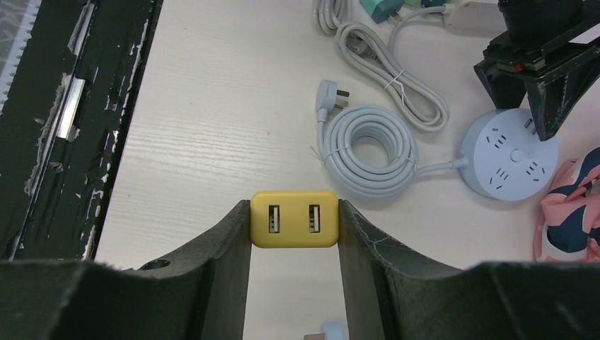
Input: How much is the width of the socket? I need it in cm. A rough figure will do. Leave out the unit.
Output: 13
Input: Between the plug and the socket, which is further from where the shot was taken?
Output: socket
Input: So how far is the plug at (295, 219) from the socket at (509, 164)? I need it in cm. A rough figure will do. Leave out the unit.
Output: 34
